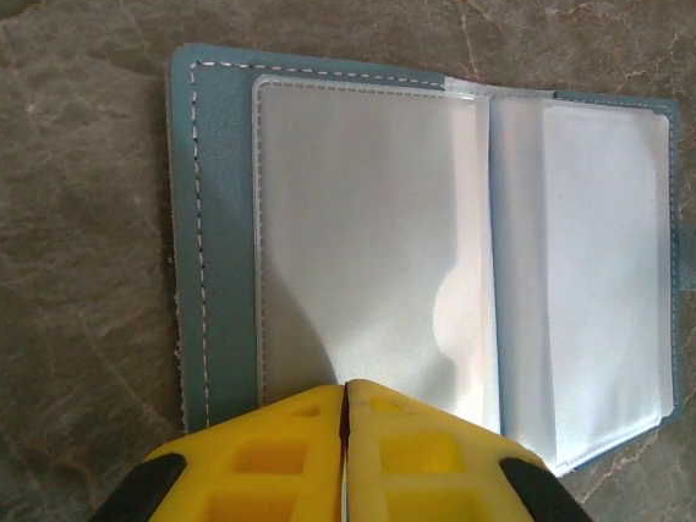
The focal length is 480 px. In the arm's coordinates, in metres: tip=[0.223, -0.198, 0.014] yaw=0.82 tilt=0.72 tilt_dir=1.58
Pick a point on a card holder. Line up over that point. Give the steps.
Card holder: pixel (213, 241)
Spot straight below the gripper: (325, 399)
Offset right in the picture ≈ -0.025 m
Offset up in the picture ≈ 0.033 m
Picture right, in the arm's axes = (cos(yaw), sin(yaw)) = (cos(0.82), sin(0.82)) = (0.682, 0.731)
Picture up, in the arm's axes = (-sin(yaw), cos(yaw)) = (-0.731, 0.682)
Move = offset right * picture right + offset up * picture up = -0.025 * (0.682, 0.731) + 0.033 * (-0.731, 0.682) = (-0.041, 0.004) m
New position = tip + move = (0.223, -0.198) + (-0.041, 0.004) = (0.182, -0.194) m
Distance to move = sqrt((-0.041)^2 + 0.004^2) = 0.041 m
Lined up before the move (within 0.02 m)? 0.041 >= 0.02, so no
